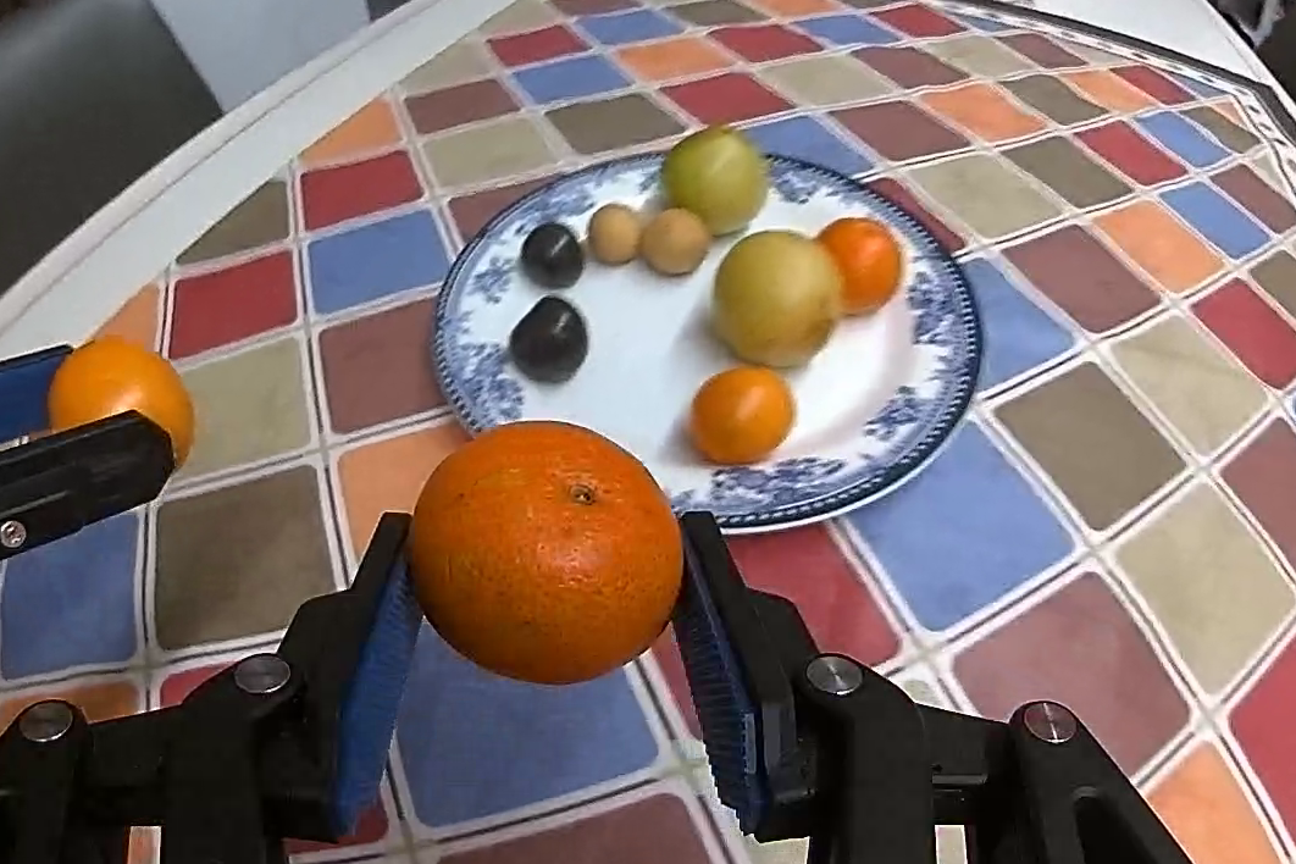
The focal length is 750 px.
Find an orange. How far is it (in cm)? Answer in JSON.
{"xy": [544, 549], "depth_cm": 9.9}
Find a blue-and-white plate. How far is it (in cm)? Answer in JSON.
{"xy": [890, 385], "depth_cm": 25.5}
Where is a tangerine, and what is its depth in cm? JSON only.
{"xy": [863, 247], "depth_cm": 27.5}
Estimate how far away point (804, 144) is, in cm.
39.8
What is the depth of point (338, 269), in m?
0.36
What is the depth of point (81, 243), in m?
0.42
